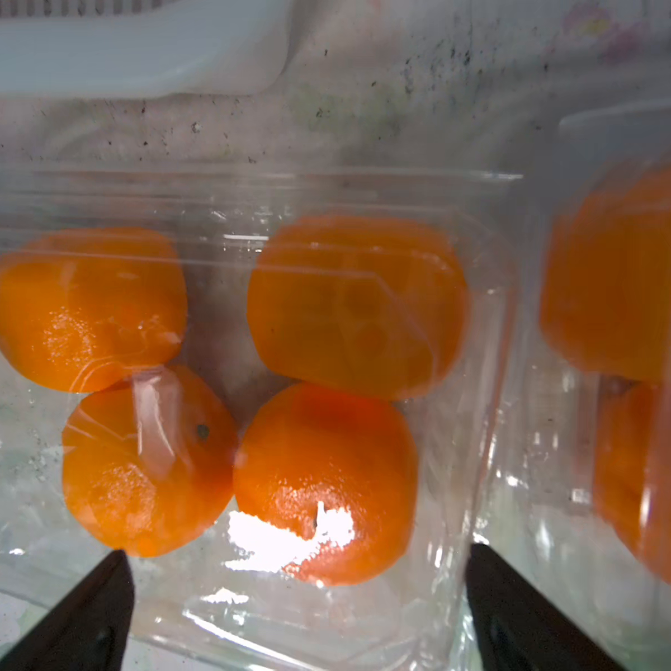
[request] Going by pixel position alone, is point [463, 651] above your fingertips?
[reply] no
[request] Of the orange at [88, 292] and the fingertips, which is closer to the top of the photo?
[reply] the orange at [88, 292]
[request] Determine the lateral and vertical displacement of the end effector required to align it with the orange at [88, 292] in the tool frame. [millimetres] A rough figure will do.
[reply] 72 mm left and 44 mm up
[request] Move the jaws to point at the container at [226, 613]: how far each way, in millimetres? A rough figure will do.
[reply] 38 mm left and 146 mm down
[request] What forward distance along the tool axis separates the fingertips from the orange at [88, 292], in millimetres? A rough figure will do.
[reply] 65 mm
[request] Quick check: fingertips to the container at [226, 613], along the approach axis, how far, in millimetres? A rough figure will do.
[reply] 71 mm
